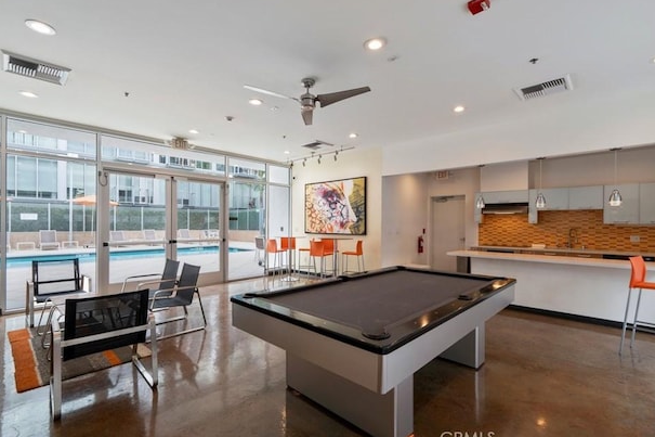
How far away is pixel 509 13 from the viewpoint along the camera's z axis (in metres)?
2.45

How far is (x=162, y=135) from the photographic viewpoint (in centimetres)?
601

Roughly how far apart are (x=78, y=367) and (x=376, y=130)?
17.3ft

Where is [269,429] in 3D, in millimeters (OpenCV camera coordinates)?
(-415, 1497, 2181)

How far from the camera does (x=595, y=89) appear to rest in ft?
12.7

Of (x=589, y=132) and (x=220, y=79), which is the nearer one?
(x=220, y=79)

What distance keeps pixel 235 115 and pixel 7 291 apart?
193 inches

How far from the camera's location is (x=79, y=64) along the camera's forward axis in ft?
10.8

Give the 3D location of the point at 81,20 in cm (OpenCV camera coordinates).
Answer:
(-205, -165, 254)

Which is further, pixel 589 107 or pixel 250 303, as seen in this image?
pixel 589 107

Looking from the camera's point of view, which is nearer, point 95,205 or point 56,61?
point 56,61

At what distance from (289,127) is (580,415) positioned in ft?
16.7

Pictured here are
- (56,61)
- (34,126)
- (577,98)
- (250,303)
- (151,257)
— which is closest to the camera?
(250,303)

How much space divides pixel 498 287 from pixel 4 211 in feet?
22.2

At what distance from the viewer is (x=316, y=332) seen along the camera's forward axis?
1.74m

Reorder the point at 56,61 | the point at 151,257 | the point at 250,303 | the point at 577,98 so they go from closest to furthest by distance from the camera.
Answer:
the point at 250,303
the point at 56,61
the point at 577,98
the point at 151,257

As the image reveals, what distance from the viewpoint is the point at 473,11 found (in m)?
2.38

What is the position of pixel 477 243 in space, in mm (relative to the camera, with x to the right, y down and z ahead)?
(3314, 547, 6764)

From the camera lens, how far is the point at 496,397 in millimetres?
2564

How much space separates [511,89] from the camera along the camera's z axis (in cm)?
384

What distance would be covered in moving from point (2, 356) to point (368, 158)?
6.62 meters

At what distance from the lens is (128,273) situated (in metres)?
6.03

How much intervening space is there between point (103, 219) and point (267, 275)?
3.75 metres
